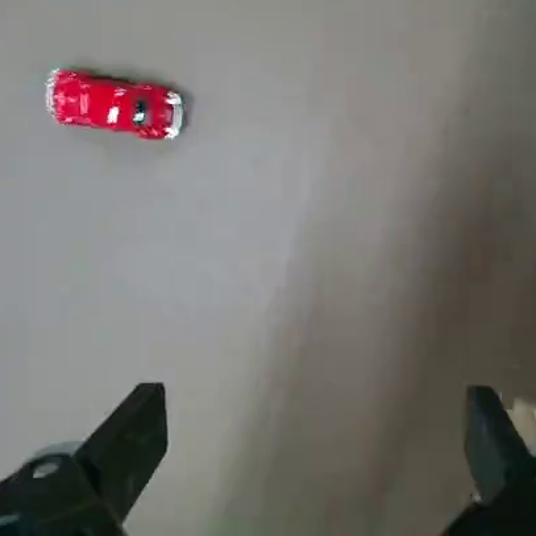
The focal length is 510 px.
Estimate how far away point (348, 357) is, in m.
0.48
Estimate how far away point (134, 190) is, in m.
0.46
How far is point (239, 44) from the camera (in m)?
0.42
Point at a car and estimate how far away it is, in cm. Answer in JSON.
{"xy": [116, 104], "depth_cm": 40.0}
